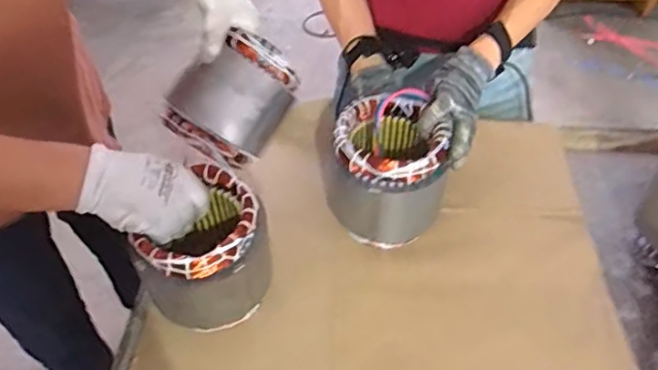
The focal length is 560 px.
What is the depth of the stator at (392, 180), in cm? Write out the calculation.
Edge pixels: (399, 91), (398, 246)
True size ≈ 20.7 cm
Size in pixels = √((399 - 398)² + (246 - 91)²) = 155 px
Depth = focal length · true size / size in pixels = 560 · 20.7 / 155 = 74.8 cm
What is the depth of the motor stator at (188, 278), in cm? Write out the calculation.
Edge pixels: (201, 162), (201, 332)
True size ≈ 20.1 cm
Size in pixels = 332 - 162 = 170 px
Depth = focal length · true size / size in pixels = 560 · 20.1 / 170 = 66.2 cm
